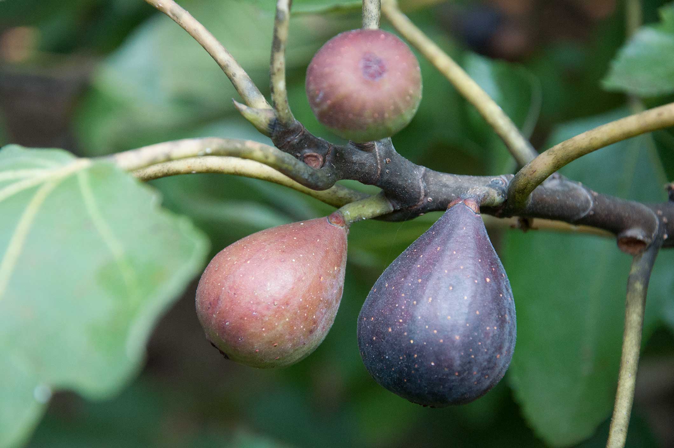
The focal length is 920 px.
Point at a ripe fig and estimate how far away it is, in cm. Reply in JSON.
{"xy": [441, 316], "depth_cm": 23.3}
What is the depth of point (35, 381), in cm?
21.3
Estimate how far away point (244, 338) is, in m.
0.24
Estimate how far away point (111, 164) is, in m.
0.22
